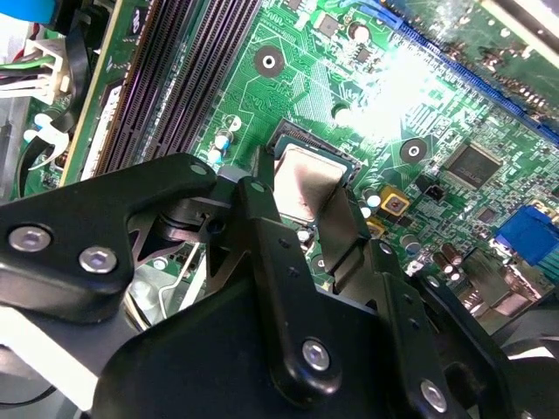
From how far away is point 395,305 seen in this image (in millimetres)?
91

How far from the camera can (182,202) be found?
103mm

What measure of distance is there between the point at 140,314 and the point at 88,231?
0.14 m

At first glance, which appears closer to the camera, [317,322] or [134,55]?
[317,322]

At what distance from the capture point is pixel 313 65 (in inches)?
5.40

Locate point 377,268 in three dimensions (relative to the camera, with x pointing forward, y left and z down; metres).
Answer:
(0.110, -0.032, 0.019)

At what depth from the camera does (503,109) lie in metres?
0.15

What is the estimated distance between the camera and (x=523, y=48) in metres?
0.07

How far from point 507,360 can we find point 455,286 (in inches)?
4.12

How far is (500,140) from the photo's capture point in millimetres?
153

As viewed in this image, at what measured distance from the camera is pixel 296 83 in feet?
0.46

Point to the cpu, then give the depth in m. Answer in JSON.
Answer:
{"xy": [301, 179], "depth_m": 0.155}

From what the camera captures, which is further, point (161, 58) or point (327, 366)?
point (161, 58)

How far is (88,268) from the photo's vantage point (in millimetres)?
63

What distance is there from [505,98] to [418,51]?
0.04 m

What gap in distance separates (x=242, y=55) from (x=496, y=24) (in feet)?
0.30

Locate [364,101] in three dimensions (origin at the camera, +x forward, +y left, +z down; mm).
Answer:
(144, -36, -44)

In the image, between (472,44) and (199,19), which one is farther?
(199,19)
